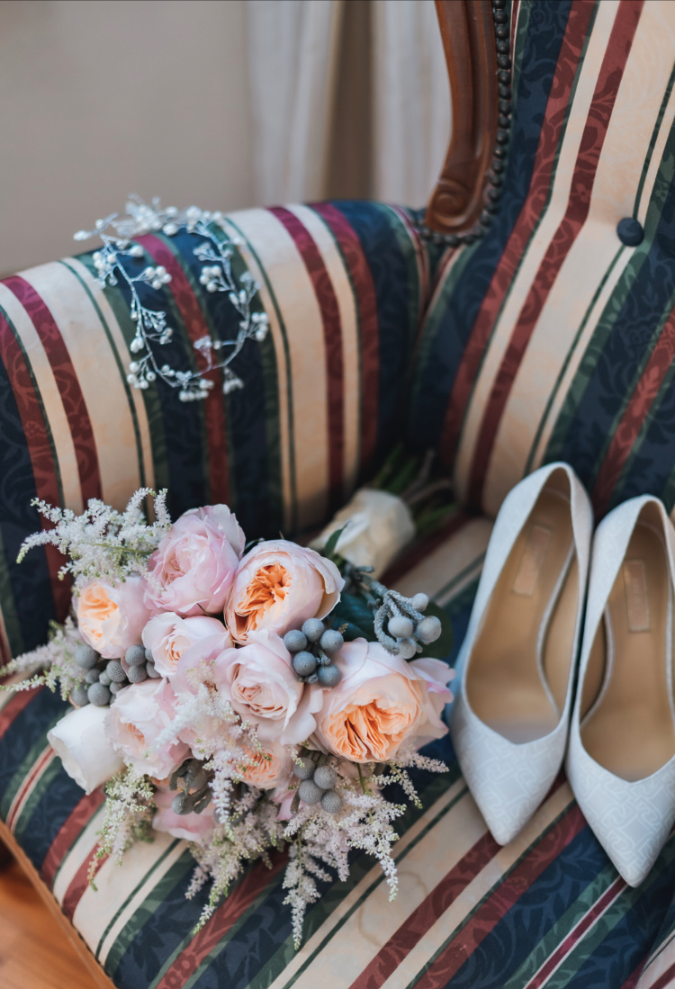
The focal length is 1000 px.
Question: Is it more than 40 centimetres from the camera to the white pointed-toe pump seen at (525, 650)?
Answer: Yes

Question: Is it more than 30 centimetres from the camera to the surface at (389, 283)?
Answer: Yes

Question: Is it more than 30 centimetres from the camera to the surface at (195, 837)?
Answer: Yes

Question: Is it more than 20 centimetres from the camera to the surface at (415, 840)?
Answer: Yes

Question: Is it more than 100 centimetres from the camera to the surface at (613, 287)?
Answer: No

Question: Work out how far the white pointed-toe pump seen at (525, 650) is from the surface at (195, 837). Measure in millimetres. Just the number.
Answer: 225

